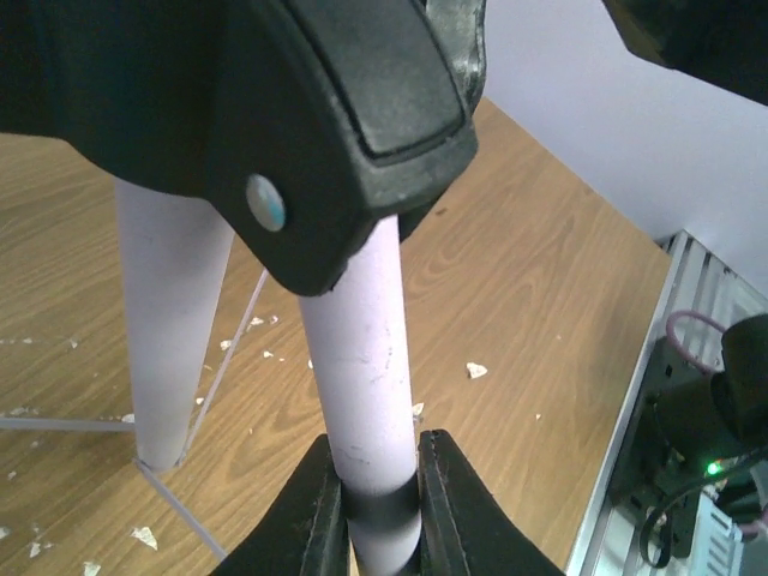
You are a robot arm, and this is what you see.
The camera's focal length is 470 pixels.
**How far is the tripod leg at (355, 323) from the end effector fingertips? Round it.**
I estimate 5 centimeters.

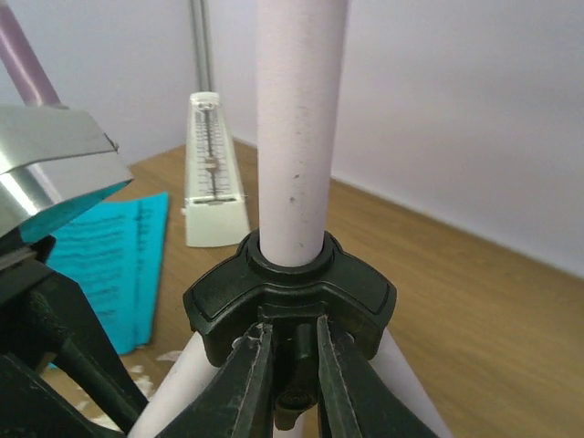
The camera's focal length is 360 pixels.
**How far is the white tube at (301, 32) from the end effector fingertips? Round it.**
I estimate 7 centimeters.

